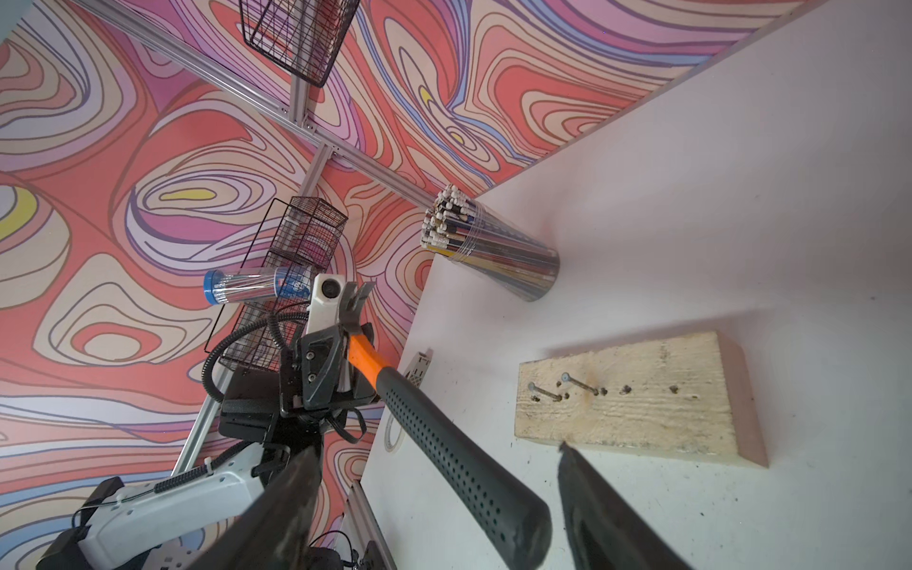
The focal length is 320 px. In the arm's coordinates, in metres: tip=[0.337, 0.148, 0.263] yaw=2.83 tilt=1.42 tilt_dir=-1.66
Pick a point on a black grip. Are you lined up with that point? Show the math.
Black grip: at (508, 509)
Spot straight below the gripper: (546, 498)
Offset right in the picture ≈ -0.012 m
Offset up in the picture ≈ -0.002 m
Picture right, in the arm's axes = (cos(yaw), sin(yaw)) = (cos(2.83), sin(2.83)) = (-0.952, 0.307)
Picture up, in the arm's axes = (-sin(yaw), cos(yaw)) = (-0.307, -0.952)
Move = offset right · picture right + offset up · picture up = -0.012 · (-0.952, 0.307) + (-0.002) · (-0.307, -0.952) = (0.012, -0.002) m
New position = tip + move = (0.337, 0.148) + (0.012, -0.002) = (0.349, 0.146) m
Length of the move = √(0.012² + (-0.002)²) = 0.012 m
Lined up (within 0.02 m)? 0.012 < 0.02, so yes
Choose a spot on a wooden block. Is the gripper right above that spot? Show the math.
Wooden block: at (672, 406)
Spot straight below the gripper: (546, 498)
Offset right in the picture ≈ -0.001 m
Offset up in the picture ≈ 0.088 m
Picture right, in the arm's axes = (cos(yaw), sin(yaw)) = (cos(2.83), sin(2.83)) = (-0.952, 0.307)
Picture up, in the arm's axes = (-sin(yaw), cos(yaw)) = (-0.307, -0.952)
Move = offset right · picture right + offset up · picture up = -0.001 · (-0.952, 0.307) + 0.088 · (-0.307, -0.952) = (-0.026, -0.084) m
New position = tip + move = (0.337, 0.148) + (-0.026, -0.084) = (0.311, 0.064) m
Length of the move = √((-0.026)² + (-0.084)²) = 0.088 m
Lined up (within 0.02 m)? 0.088 ≥ 0.02, so no
